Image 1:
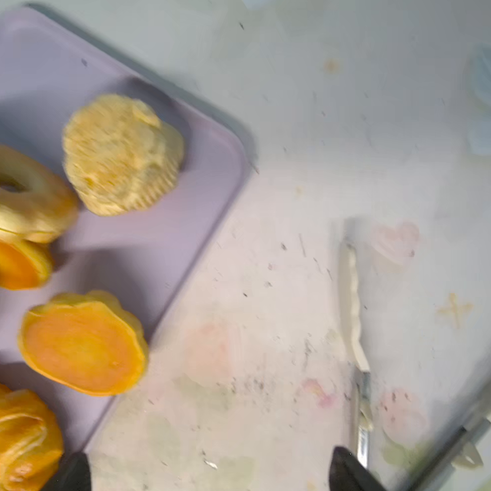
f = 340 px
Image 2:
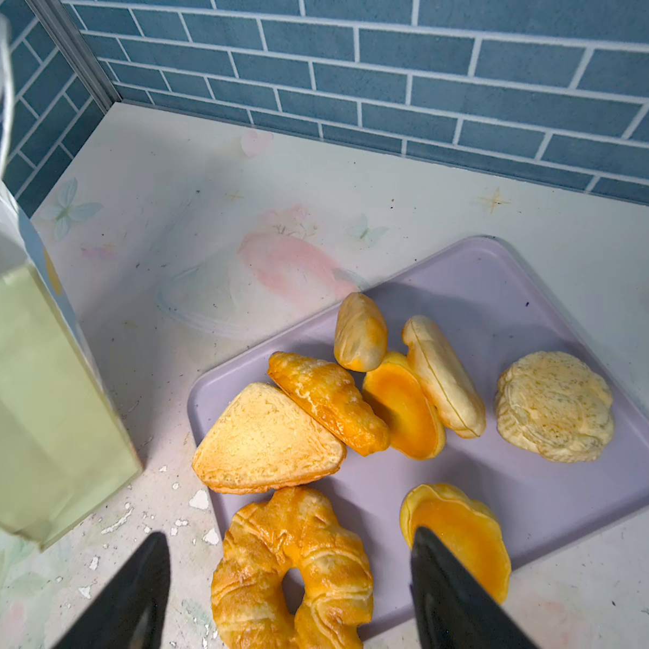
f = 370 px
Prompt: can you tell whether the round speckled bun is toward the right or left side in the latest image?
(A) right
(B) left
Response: A

